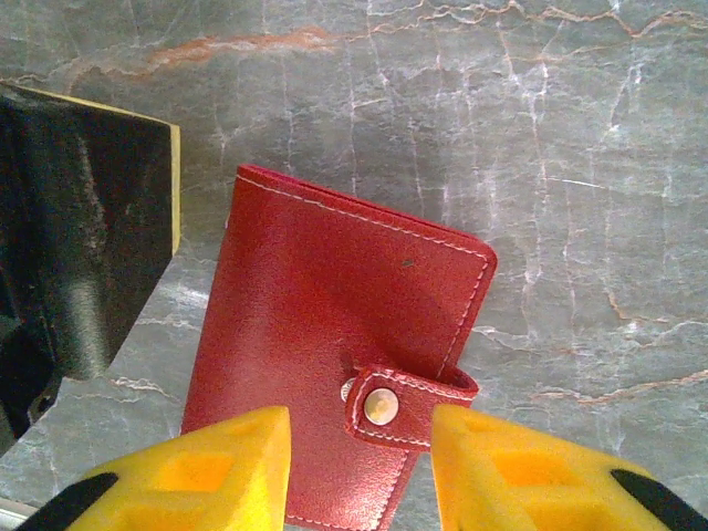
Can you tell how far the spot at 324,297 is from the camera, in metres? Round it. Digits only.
0.12

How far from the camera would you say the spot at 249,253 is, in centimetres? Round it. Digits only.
12

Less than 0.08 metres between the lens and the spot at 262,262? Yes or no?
no

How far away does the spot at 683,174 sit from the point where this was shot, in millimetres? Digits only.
120

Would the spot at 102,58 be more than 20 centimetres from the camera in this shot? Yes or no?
no

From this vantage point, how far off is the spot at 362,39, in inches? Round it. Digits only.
5

